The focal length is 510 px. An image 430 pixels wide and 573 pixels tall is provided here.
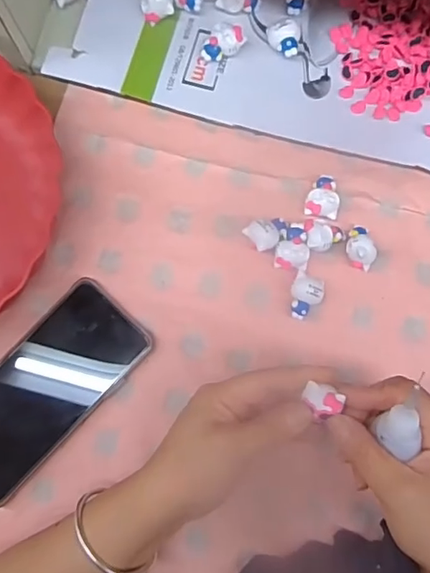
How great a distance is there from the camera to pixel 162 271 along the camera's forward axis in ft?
1.344

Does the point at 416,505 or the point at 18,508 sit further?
the point at 18,508

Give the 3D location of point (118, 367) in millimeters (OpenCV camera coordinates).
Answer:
(-73, 61, 385)

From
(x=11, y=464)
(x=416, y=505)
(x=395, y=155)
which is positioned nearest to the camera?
(x=416, y=505)

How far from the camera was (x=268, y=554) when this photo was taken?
359 millimetres

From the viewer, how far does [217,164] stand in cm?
41.9

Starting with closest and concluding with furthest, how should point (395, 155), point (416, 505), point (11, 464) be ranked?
point (416, 505) → point (11, 464) → point (395, 155)

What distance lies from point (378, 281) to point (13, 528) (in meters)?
0.323

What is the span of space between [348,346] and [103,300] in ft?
0.616

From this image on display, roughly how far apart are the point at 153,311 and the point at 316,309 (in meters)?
0.126

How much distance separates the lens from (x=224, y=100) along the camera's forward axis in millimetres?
421

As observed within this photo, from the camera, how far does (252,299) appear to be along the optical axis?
40.1 cm

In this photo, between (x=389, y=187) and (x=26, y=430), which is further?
(x=389, y=187)

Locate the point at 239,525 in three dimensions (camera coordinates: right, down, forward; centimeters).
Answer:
(1.7, 17.0, 36.0)

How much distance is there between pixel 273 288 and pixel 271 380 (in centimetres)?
9.9

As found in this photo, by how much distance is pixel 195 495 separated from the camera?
300 millimetres

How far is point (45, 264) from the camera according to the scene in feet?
1.320

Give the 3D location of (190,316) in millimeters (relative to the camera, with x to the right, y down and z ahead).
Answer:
(-19, 23, 401)

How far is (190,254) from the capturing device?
1.353ft

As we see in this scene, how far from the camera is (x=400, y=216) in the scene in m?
0.408

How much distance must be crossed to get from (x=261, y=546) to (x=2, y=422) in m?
0.206

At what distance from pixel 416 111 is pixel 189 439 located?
0.307 metres
